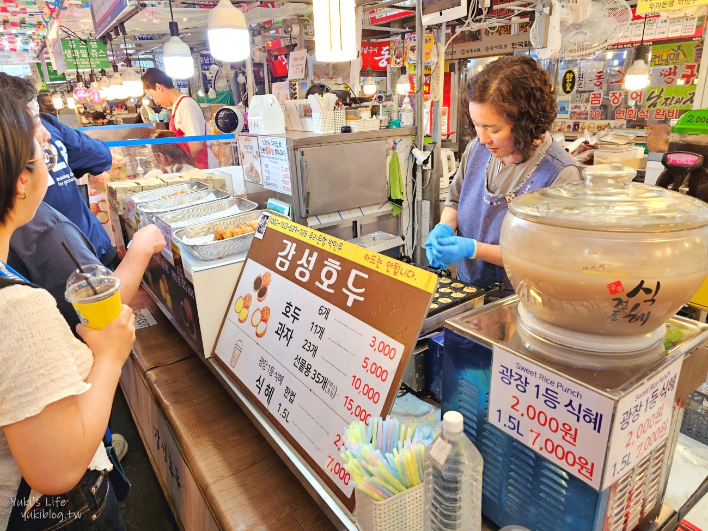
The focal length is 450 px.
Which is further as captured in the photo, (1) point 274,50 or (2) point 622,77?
(1) point 274,50

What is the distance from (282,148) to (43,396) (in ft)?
7.22

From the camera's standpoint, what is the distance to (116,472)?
155 centimetres

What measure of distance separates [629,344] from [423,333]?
24.2 inches

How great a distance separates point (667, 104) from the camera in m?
7.12

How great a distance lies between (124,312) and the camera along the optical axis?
1.12 m

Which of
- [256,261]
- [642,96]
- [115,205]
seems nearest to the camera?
[256,261]

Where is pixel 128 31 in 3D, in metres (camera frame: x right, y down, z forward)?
(-4.70, -4.88, 9.34)

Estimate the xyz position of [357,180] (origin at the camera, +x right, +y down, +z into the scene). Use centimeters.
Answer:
(2, -60, 314)

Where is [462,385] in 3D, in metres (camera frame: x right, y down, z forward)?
(0.22, 0.25, 0.93)

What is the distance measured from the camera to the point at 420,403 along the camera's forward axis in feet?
4.27

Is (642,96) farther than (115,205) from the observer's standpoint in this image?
Yes

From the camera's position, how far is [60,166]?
2.28 meters

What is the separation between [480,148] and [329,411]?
4.54 ft

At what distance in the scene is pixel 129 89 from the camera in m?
6.68

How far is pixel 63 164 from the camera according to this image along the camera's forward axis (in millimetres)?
2312

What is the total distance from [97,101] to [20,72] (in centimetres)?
930

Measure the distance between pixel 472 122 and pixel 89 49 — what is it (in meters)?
8.49

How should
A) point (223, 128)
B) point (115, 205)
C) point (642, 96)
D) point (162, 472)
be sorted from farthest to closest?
1. point (642, 96)
2. point (223, 128)
3. point (115, 205)
4. point (162, 472)

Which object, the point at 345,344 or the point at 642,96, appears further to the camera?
the point at 642,96

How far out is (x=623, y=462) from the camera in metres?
0.72

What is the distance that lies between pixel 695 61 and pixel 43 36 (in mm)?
13537

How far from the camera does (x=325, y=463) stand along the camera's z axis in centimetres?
105
